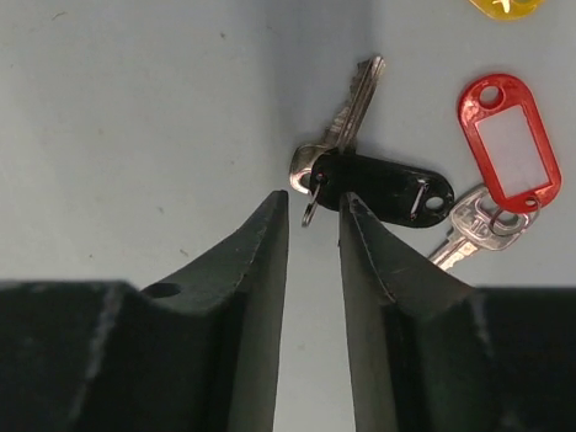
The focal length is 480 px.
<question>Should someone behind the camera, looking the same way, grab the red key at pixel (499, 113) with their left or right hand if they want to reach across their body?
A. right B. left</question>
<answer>B.</answer>
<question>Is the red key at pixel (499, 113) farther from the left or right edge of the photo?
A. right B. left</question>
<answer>B.</answer>
